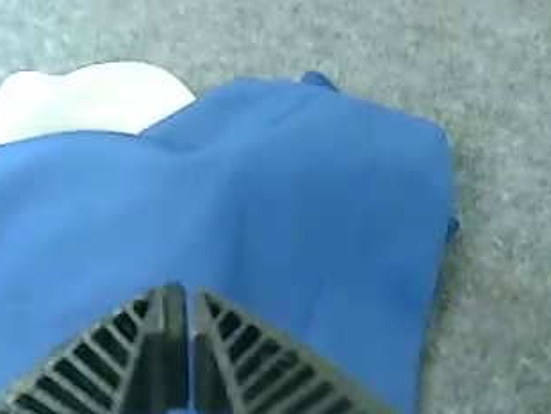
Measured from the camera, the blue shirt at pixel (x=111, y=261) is 28.1 cm away.
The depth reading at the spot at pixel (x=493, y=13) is 44.4 cm.
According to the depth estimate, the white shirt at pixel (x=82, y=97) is 37.8 cm from the camera.
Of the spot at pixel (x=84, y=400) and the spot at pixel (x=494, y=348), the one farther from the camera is the spot at pixel (x=494, y=348).
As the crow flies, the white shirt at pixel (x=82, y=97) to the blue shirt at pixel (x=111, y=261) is 12.6 cm.
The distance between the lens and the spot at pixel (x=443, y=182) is 32.4 cm.
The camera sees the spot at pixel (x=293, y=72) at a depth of 43.7 cm.
